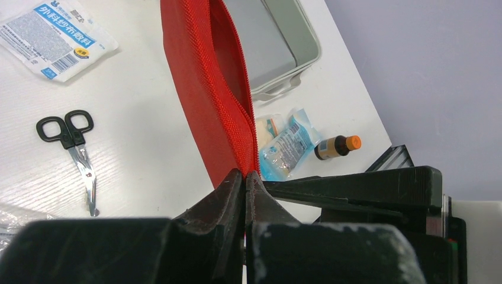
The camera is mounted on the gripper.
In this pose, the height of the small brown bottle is 9.9 centimeters.
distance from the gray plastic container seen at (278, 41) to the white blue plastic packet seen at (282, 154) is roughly 26.5 centimeters
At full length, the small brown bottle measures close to 10.0 centimeters.
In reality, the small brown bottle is 4.0 centimeters wide.
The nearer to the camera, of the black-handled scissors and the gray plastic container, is the black-handled scissors.
